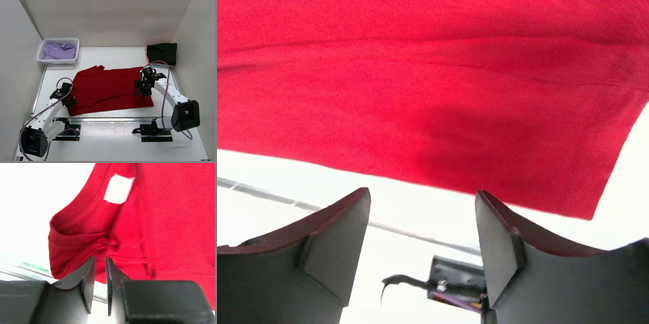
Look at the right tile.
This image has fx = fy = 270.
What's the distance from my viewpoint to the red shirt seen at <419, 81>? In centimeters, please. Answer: 19.0 centimeters.
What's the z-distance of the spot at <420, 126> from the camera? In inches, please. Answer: 8.2 inches.
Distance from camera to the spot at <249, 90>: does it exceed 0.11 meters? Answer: Yes.
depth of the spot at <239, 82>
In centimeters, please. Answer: 23.2 centimeters.
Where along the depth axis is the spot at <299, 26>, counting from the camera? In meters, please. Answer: 0.188 meters.
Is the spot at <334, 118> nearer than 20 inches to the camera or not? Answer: Yes.
